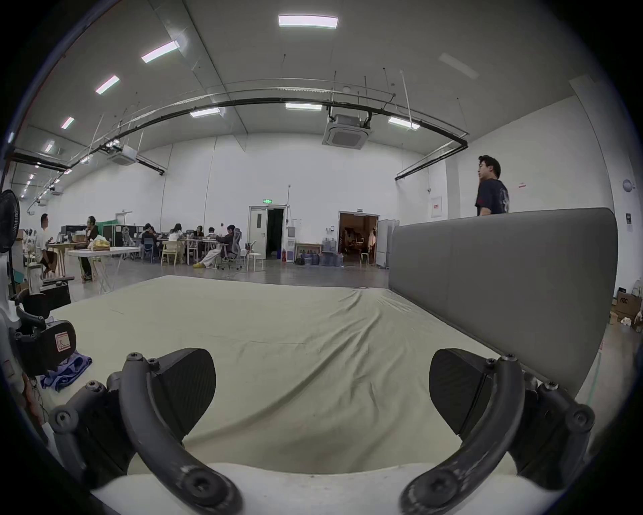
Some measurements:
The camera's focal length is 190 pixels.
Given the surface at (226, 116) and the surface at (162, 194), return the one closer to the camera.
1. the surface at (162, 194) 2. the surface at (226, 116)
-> 2
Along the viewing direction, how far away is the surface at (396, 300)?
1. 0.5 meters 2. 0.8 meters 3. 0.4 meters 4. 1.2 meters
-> 4
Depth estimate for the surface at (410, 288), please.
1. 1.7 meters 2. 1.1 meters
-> 2
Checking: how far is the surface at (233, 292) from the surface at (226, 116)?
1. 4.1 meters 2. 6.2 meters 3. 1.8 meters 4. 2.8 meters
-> 2
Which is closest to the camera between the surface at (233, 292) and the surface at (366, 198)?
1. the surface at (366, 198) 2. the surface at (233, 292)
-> 2
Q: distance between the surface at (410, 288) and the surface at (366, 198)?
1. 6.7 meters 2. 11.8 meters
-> 1
